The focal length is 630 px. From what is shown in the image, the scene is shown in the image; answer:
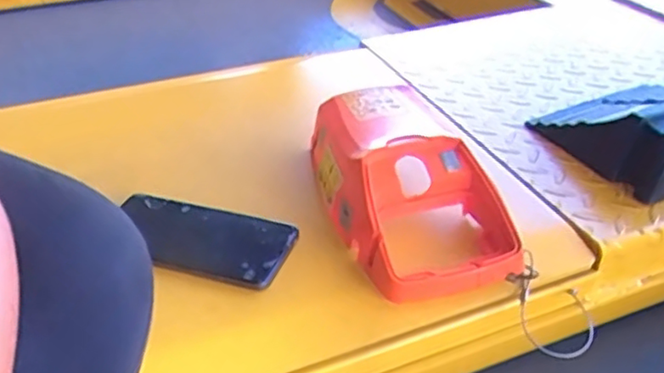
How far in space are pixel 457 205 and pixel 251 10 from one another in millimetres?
1246

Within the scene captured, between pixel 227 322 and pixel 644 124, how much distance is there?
1.315 feet

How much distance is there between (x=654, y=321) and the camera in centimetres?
69.2

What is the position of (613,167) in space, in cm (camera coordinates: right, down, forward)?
(27.5, -1.9, 61.3)

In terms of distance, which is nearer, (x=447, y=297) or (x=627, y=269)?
(x=447, y=297)

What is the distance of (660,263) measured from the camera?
1.798 ft

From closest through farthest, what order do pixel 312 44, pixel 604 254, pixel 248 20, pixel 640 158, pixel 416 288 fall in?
pixel 416 288
pixel 604 254
pixel 640 158
pixel 312 44
pixel 248 20

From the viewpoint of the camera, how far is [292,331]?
1.574 ft

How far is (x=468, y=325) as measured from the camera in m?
0.490

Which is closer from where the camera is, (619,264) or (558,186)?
(619,264)

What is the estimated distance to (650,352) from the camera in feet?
2.172

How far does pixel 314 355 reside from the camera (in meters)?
0.468

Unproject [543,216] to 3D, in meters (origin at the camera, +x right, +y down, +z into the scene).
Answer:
(0.187, 0.027, 0.553)

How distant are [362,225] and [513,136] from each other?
23.5 centimetres

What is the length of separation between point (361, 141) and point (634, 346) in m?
0.379

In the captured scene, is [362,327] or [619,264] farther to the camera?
[619,264]

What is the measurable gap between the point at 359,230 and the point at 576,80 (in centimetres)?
41.5

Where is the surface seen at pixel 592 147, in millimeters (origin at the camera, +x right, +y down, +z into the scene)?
(257, -38, 621)

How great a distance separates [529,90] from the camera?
2.488ft

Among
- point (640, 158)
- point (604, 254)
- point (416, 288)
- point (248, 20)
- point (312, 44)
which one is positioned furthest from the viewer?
point (248, 20)

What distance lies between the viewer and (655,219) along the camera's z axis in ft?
1.763

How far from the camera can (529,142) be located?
654mm

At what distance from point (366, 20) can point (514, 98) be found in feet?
2.678
